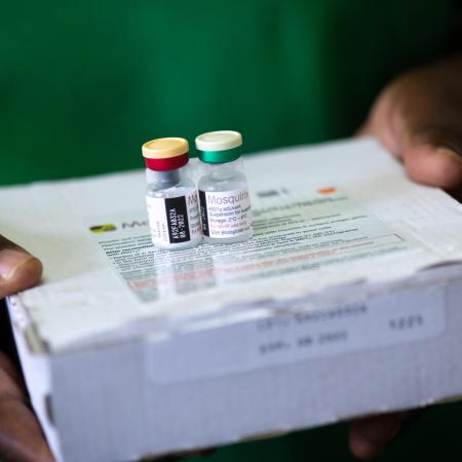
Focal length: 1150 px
Compare the vial with green cap at [223, 188] with the white paper label on box at [258, 256] and say which is bigger.
The white paper label on box.

Does the vial with red cap at [170, 194] measure wider than 4cm across?
No.

Would a 3cm slot accommodate the vial with green cap at [223, 188] widthwise?
Yes.

How long does the vial with red cap at [170, 194] measure from end to end, in centimetres?
About 4cm.

